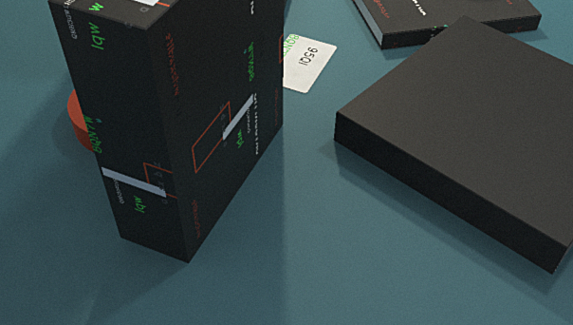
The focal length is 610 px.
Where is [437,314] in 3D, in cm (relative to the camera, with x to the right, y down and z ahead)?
(10.8, 10.8, 42.8)

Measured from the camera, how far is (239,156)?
0.49 metres

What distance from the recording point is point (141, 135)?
373 millimetres

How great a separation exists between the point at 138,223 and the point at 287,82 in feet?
0.75

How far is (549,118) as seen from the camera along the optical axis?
1.719ft

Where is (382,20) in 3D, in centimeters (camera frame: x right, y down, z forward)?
(10.4, -15.2, 65.4)

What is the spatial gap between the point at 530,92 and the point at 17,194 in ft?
1.48

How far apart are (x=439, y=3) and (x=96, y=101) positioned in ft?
1.46

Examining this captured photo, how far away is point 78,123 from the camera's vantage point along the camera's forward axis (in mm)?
527

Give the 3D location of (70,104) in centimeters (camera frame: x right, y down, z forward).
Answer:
(-18.6, -5.0, 54.4)

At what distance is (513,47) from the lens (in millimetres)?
597

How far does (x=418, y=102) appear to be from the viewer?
0.54 meters

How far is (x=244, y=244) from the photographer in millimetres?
470

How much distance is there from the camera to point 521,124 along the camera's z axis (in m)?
0.52

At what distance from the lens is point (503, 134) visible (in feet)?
1.67
